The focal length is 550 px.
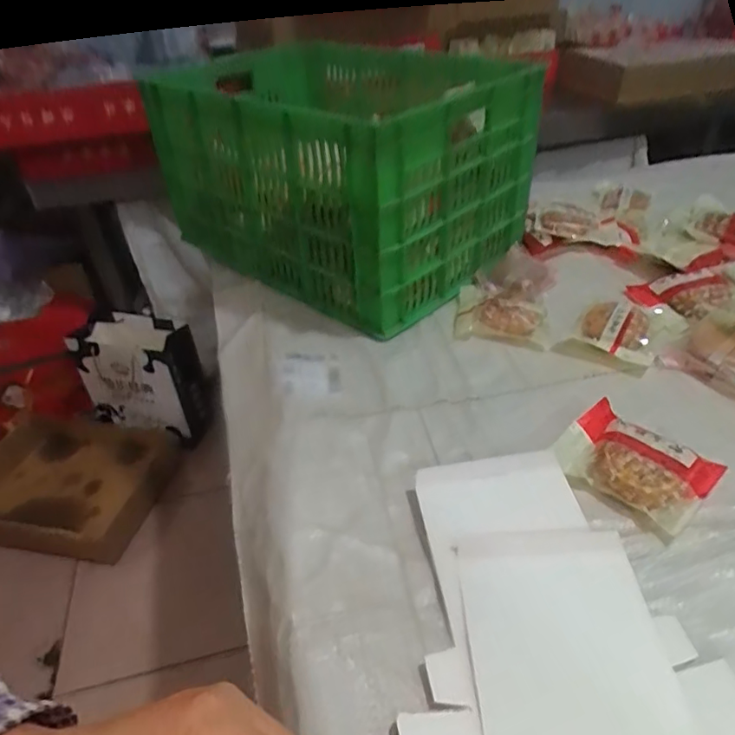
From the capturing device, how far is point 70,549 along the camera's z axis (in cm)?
115.2

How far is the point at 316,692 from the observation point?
33.8 cm

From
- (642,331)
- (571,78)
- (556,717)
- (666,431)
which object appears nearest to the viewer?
(556,717)

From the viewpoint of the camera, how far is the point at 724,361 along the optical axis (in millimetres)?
555

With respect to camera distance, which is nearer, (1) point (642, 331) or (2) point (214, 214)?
(1) point (642, 331)

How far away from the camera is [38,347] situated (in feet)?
4.27

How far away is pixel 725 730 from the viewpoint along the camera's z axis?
32.3 centimetres

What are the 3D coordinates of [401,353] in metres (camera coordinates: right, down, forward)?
(0.039, -0.016, 0.623)

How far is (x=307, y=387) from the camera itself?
1.890 ft

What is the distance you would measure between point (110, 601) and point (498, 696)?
50.42 inches

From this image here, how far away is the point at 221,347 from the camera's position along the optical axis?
2.406 feet

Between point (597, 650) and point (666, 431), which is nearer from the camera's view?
point (597, 650)

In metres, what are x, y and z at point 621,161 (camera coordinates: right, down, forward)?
(0.631, -0.512, 1.363)

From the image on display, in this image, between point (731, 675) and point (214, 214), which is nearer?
point (731, 675)

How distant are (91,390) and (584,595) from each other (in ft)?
4.15

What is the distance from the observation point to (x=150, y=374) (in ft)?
4.17

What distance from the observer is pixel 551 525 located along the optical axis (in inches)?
16.67

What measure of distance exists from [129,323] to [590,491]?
1.20m

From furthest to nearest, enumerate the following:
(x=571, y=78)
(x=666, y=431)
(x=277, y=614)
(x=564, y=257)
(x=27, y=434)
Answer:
1. (x=27, y=434)
2. (x=571, y=78)
3. (x=564, y=257)
4. (x=666, y=431)
5. (x=277, y=614)

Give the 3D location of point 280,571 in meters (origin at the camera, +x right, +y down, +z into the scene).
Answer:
(-0.065, 0.152, 0.409)

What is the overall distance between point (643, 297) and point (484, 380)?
0.794ft

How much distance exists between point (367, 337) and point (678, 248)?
43.6 cm

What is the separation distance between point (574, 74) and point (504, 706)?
50.74 inches
